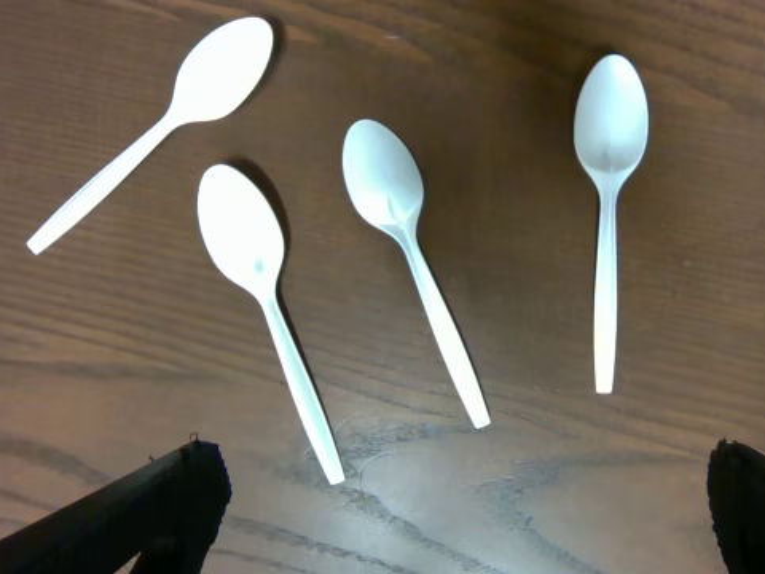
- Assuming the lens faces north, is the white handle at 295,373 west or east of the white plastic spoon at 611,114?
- west
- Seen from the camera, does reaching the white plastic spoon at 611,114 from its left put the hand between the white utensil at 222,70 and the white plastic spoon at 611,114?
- yes
